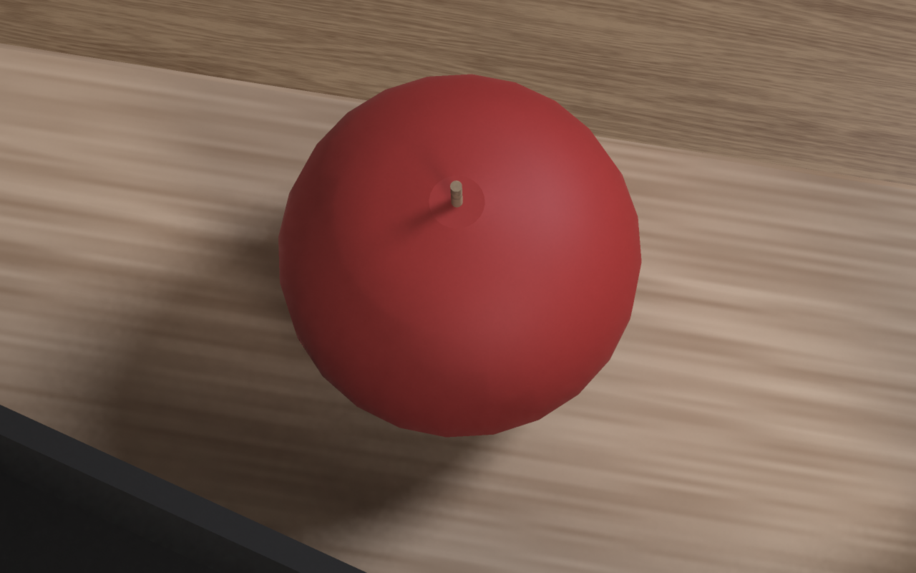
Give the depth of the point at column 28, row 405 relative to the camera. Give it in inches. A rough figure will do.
21 inches
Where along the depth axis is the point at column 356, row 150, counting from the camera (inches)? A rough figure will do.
19 inches
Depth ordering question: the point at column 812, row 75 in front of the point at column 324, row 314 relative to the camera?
No
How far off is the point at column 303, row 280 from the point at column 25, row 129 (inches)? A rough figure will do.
4 inches
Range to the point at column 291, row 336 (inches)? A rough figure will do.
21 inches
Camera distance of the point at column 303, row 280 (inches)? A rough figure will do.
19 inches
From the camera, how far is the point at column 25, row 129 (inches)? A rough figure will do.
22 inches
